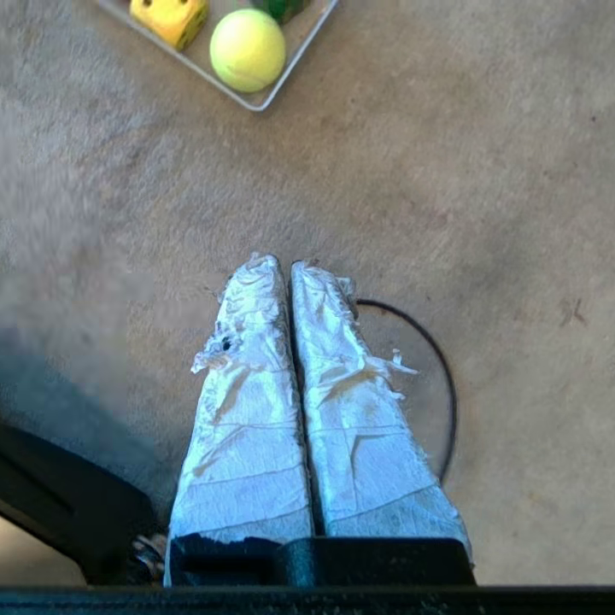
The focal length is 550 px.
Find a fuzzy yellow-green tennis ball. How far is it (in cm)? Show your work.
Location: (248, 39)
Opposite edges: (210, 50), (284, 50)
Size in the image = 284 - 210 = 74 px
Real size ≈ 6.3 cm
Depth = focal length * real size / size in the image = 550 * 6.3 / 74 = 46.8 cm
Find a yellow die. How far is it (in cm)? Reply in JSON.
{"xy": [177, 24], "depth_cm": 46.0}
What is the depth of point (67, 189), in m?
0.538
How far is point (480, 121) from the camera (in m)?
0.525
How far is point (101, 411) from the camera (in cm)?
58.0
